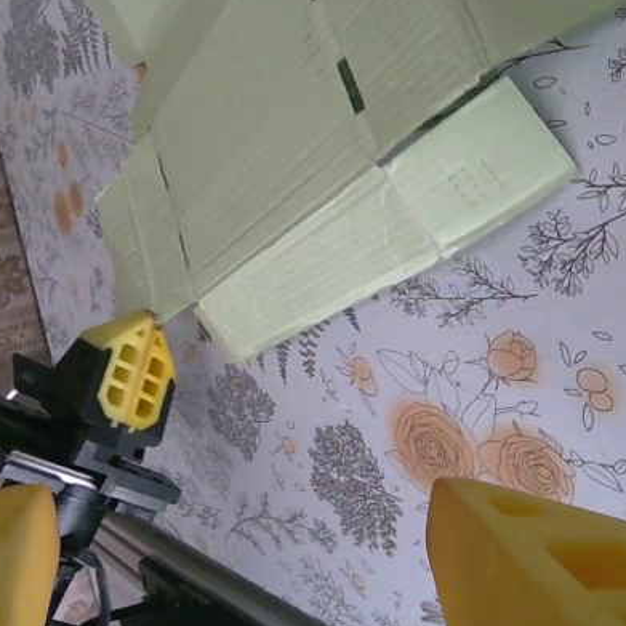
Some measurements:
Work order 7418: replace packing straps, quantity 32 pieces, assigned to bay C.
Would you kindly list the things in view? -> Flattened cardboard, floral-patterned surface, yellow gripper fingers, black robot parts.
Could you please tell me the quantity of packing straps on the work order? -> The work order lists 32 pieces.
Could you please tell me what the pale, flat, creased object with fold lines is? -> It is an unfolded piece of cardboard, like a flattened box.
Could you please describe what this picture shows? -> A robot gripper with yellow fingers is at the edge of an opened-out cardboard box on a white surface printed with orange roses and grey plants, with another view of yellow gripper fingers in the foreground.
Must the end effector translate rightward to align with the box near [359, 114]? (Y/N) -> Y
